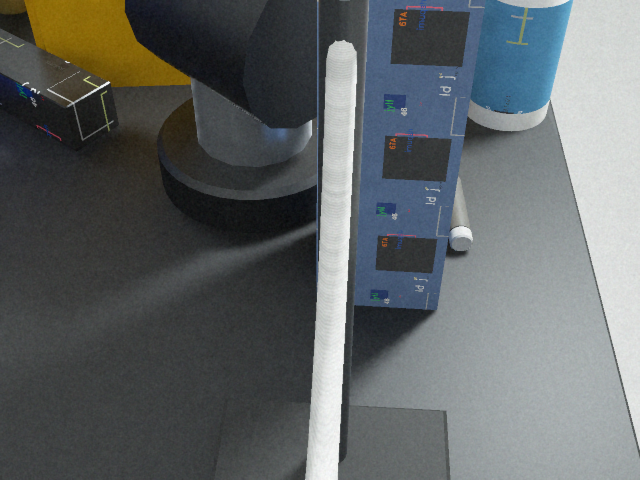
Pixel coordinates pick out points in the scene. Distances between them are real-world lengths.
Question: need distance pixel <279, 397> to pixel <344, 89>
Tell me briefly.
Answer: Best guess: 9.1 inches.

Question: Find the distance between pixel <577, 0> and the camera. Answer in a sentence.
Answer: Its depth is about 92.5 inches.

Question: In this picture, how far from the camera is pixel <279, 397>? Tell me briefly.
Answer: 16.5 inches from the camera.

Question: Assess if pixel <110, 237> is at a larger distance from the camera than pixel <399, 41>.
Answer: Yes

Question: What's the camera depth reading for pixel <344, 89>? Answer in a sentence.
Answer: The depth is 8.9 inches.

